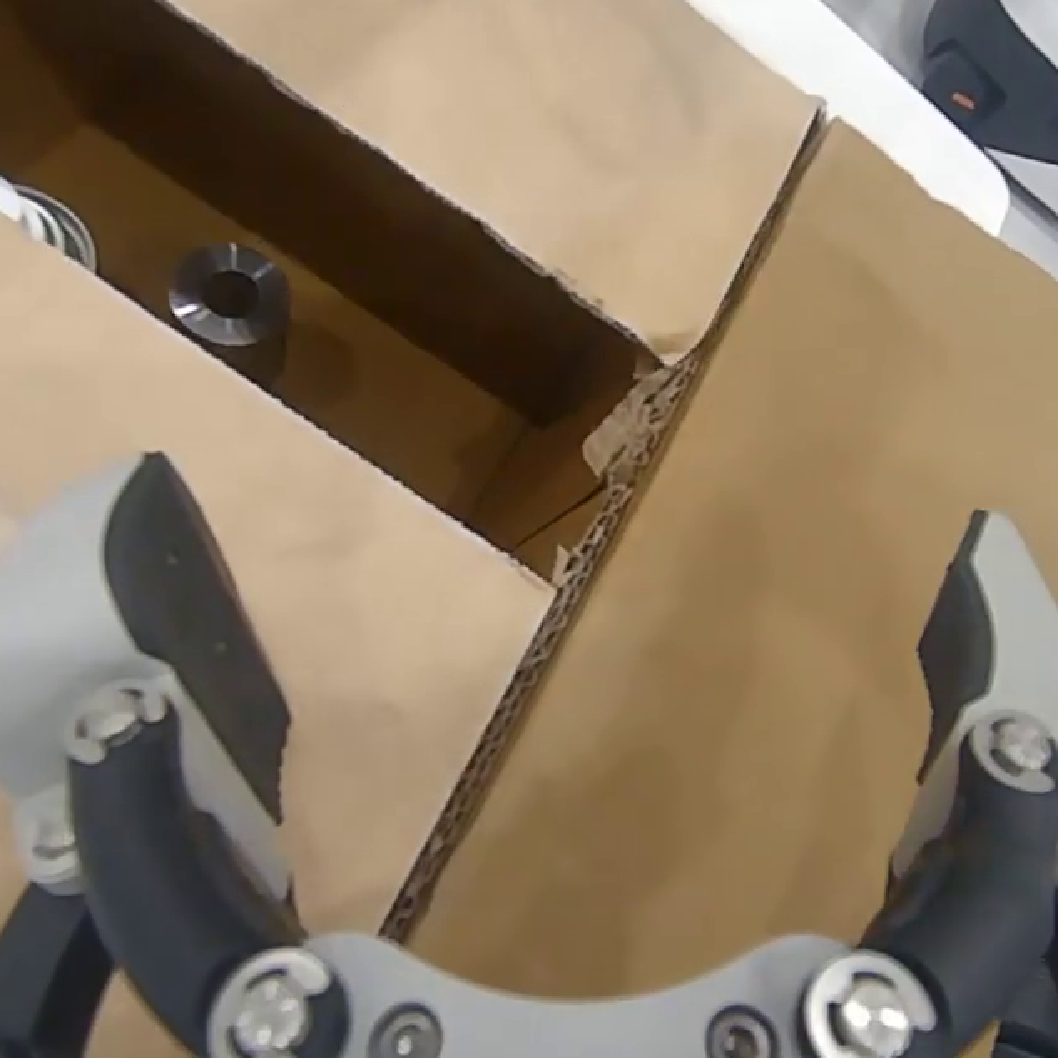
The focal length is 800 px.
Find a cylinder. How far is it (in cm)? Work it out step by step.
Pixel: (226, 295)
Endpoints: (179, 264), (286, 336)
Apparent size = √((286 − 179)² + (336 − 264)²) = 129 px
True size ≈ 4.1 cm
Depth = focal length × true size ÷ apparent size = 800 × 4.1 ÷ 129 = 25.4 cm
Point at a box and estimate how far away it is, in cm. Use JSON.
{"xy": [612, 729], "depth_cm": 15.5}
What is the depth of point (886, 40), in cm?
168.1
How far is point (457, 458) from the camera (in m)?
0.327
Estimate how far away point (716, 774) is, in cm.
15.9
